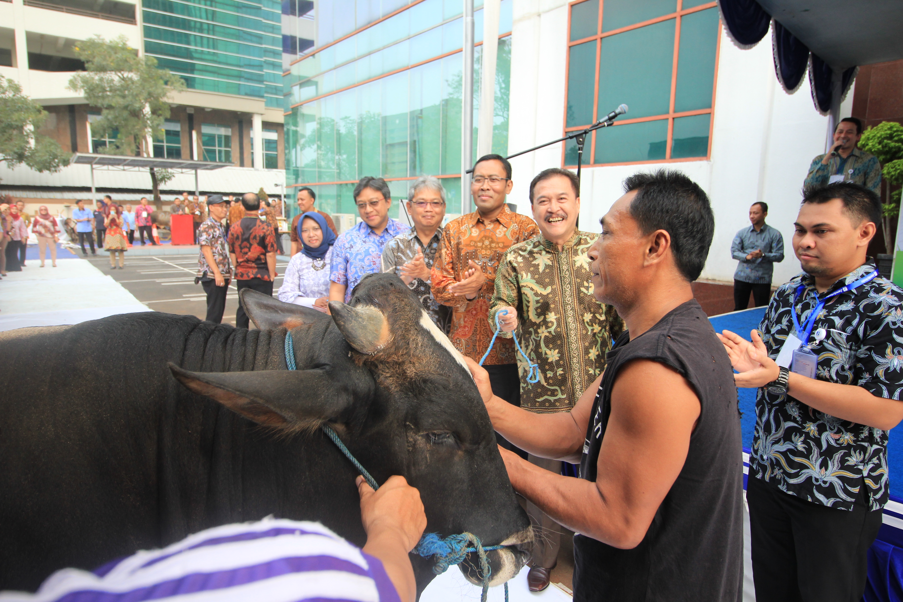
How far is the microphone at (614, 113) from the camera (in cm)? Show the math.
Opposite edges: (597, 124), (626, 104)
Actual size parallel to the image plane ≈ 35.5 cm
Size in the image = √((626 − 597)² + (124 − 104)²) = 35 px
Focal length ≈ 470 px
Distance = focal length × actual size / size in the image = 470 × 35.5 / 35 = 476.7 cm
